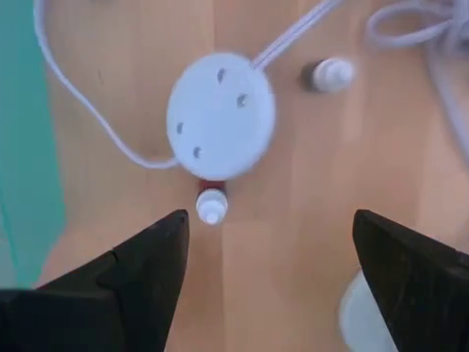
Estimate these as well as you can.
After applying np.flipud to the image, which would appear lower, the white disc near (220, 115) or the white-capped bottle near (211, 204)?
the white disc
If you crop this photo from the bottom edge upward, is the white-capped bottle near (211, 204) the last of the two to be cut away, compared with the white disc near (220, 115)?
no
